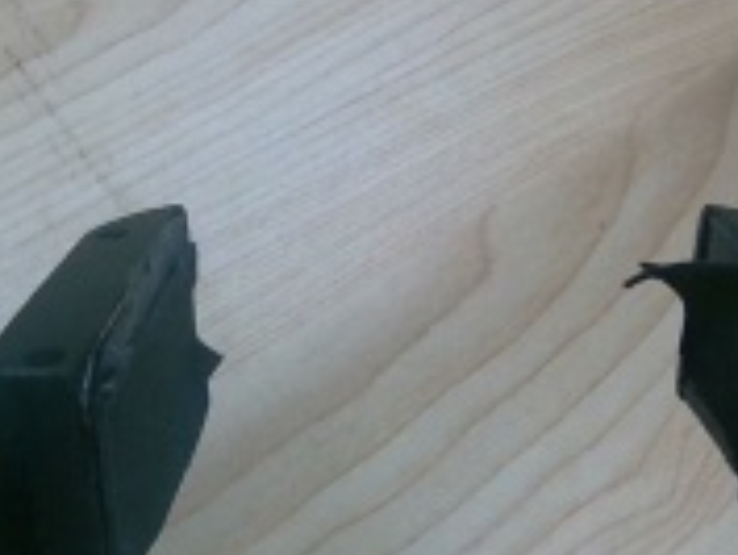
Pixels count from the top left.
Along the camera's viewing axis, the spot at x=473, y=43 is 23.5 centimeters out.
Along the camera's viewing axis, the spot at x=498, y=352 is 20.1 centimeters out.
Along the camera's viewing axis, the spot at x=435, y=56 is 23.1 centimeters out.
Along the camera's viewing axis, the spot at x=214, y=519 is 17.4 centimeters out.
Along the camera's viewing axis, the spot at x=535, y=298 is 20.8 centimeters out.
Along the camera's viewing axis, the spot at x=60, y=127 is 20.1 centimeters out.
